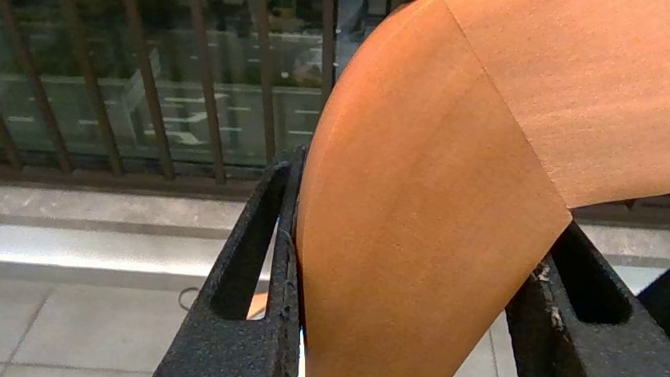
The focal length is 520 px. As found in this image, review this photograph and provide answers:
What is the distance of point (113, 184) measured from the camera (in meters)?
1.30

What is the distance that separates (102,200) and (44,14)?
45.1cm

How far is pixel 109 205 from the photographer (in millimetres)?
1288

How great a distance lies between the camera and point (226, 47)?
1.06 m

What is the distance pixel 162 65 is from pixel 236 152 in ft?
0.86

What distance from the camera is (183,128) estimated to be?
4.012ft

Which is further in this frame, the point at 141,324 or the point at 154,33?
the point at 141,324

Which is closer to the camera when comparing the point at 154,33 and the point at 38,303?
the point at 154,33

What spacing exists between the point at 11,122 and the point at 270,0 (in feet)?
2.35

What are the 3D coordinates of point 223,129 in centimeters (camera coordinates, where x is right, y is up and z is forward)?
(-25.4, 13.8, 121.0)

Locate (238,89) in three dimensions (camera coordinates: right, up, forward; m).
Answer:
(-0.206, 0.217, 1.134)

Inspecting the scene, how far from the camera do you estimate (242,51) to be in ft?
3.51

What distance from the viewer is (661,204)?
3.913 feet

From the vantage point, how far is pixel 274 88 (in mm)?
1120

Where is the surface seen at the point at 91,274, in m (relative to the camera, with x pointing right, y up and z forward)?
(-0.642, -0.228, 1.404)

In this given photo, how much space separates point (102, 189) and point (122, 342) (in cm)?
38.3

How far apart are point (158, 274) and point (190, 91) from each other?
1.702 ft

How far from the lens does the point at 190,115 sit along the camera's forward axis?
119.3 cm

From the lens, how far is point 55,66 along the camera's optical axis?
1.13m

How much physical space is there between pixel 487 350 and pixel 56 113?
119.1cm
